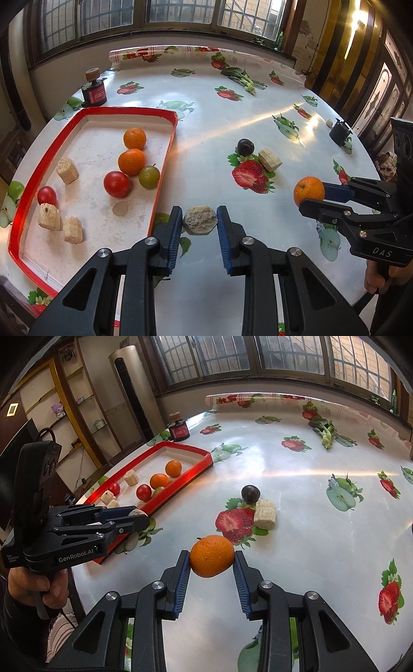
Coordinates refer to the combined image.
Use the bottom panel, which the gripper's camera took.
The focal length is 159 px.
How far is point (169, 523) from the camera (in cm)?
24.4
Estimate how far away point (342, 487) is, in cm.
20.8
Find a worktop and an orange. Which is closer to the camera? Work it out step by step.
Worktop: pixel (296, 517), depth ≈ 19.9 cm
Orange: pixel (211, 555), depth ≈ 10.4 cm
Comparison: 10.4 < 19.9
Closer to the camera: orange
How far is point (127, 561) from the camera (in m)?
0.21
